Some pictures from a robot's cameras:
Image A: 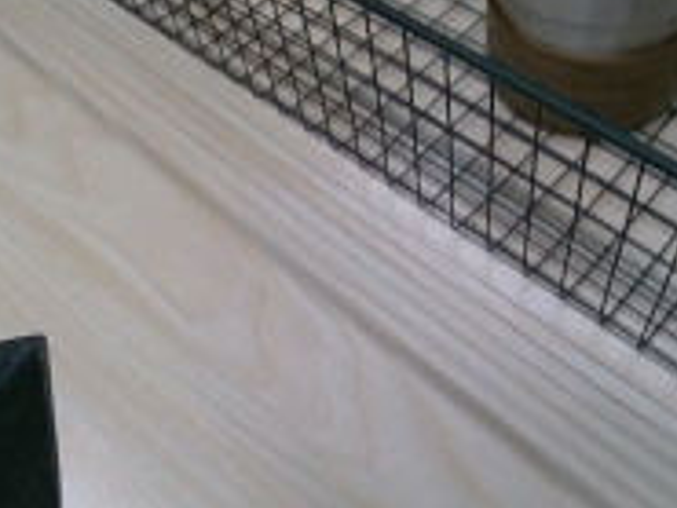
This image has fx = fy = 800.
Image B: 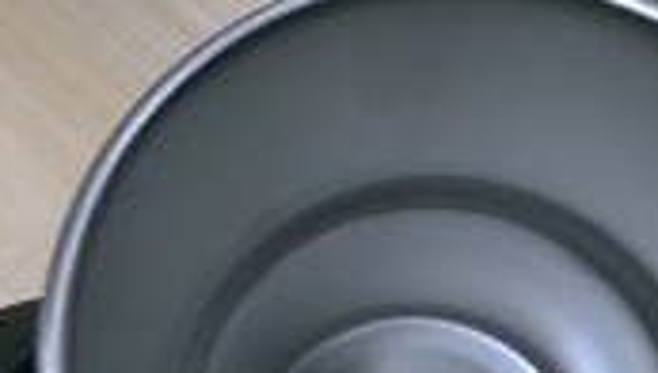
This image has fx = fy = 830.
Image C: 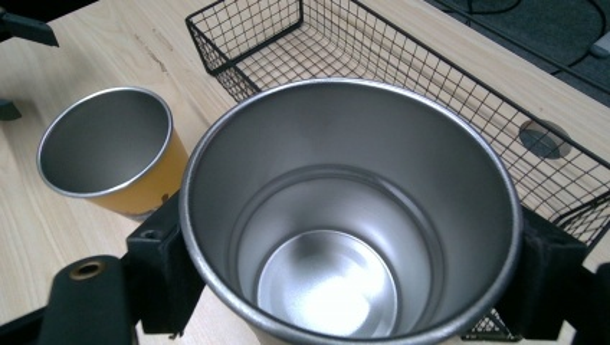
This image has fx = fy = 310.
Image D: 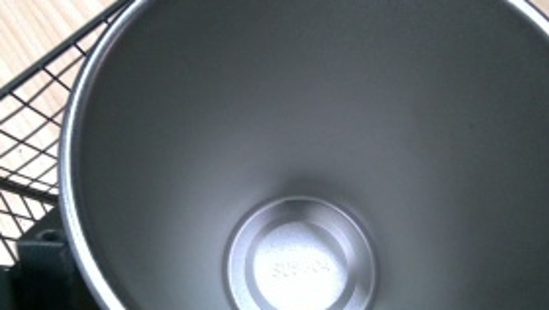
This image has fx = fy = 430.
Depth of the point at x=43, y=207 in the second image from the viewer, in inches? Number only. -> 6.8
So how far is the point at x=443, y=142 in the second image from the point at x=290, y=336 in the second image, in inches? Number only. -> 1.5
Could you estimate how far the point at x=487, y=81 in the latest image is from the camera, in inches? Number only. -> 3.2
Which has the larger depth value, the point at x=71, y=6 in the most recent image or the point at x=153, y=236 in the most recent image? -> point at x=71, y=6 in the most recent image
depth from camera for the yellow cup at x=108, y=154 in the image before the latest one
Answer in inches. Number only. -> 9.7
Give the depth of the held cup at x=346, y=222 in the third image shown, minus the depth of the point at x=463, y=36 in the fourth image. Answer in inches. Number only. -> 2.2
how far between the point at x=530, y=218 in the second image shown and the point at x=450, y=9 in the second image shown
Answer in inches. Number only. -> 1.3
